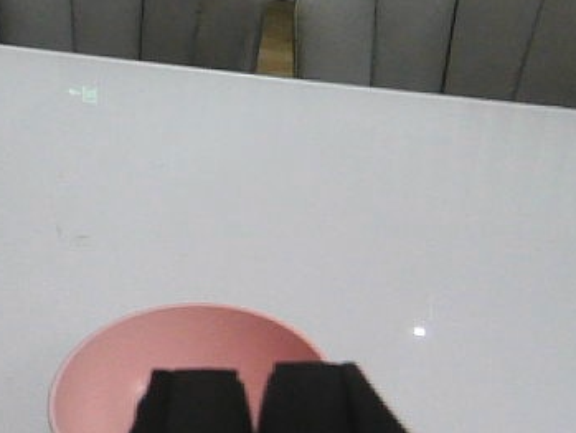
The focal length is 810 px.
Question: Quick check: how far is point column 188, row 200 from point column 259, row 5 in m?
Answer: 0.651 meters

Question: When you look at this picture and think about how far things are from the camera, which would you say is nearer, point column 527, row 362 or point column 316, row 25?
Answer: point column 527, row 362

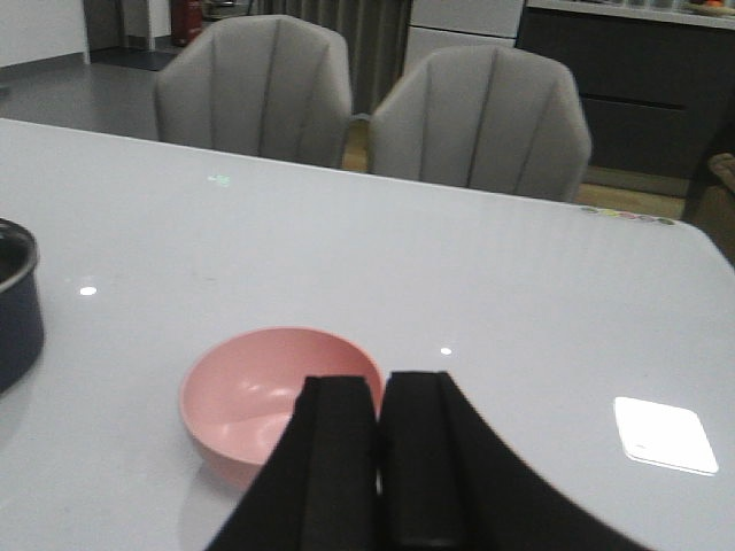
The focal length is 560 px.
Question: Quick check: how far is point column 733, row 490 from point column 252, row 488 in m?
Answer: 0.454 meters

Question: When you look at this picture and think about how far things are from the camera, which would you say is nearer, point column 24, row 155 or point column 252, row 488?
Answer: point column 252, row 488

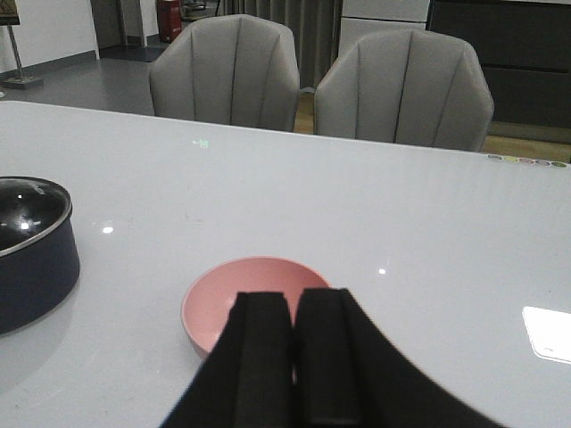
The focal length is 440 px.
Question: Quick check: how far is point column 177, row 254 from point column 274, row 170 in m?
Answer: 0.279 meters

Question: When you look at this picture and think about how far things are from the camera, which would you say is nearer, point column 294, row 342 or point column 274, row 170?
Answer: point column 294, row 342

